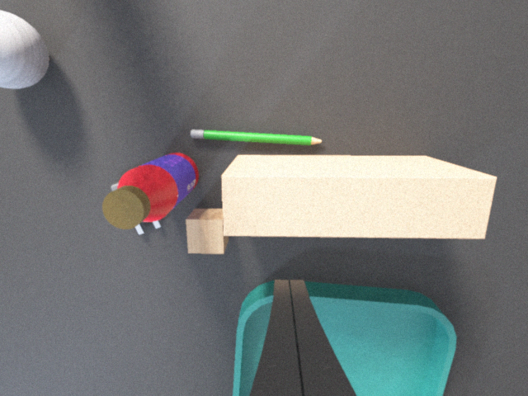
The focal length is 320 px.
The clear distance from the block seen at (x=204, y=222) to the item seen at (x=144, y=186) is 0.8 inches.
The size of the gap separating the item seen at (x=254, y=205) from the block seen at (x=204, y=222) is 0.7 inches.
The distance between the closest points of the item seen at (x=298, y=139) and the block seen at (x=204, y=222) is 3.1 inches.
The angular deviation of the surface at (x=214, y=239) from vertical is 90 degrees.
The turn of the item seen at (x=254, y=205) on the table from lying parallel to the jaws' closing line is 0 degrees.
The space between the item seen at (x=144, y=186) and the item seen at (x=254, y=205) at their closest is 1.8 inches.
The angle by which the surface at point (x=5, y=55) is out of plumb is 52 degrees.
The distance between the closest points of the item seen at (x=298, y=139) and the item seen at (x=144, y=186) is 0.8 inches.
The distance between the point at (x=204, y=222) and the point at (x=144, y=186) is 3.8 inches.
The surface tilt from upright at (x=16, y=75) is 27 degrees.
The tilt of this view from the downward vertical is 15 degrees.
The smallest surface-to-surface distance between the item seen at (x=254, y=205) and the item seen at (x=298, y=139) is 0.5 inches.
